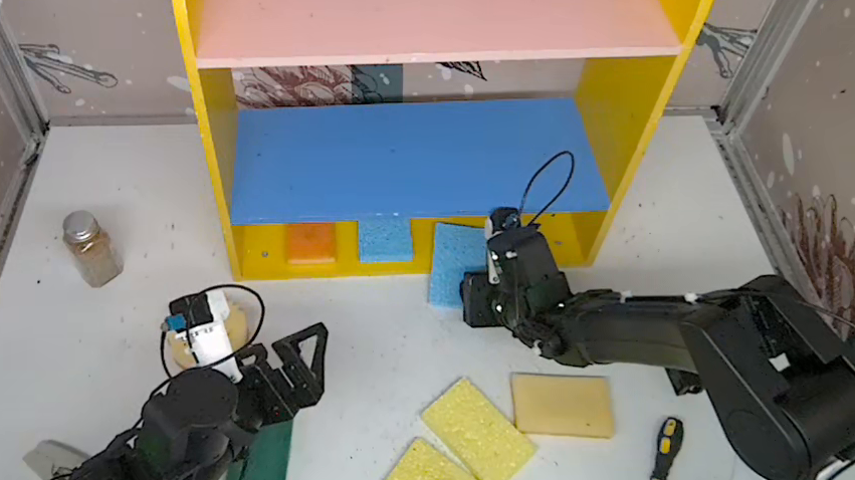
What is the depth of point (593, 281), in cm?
105.2
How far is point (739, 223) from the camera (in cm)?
110.4
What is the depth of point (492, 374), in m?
0.934
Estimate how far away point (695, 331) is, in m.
0.528
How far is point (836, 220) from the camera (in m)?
1.015
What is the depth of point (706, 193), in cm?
113.9
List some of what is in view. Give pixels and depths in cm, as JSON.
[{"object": "orange rectangular sponge", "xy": [308, 245], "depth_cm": 104.5}, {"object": "yellow sponge", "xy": [467, 420], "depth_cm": 88.8}, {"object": "glass spice jar silver lid", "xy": [97, 256], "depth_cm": 98.3}]
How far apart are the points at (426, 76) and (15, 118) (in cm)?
69.7
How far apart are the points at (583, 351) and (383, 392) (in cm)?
29.8
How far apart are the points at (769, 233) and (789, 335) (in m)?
0.643
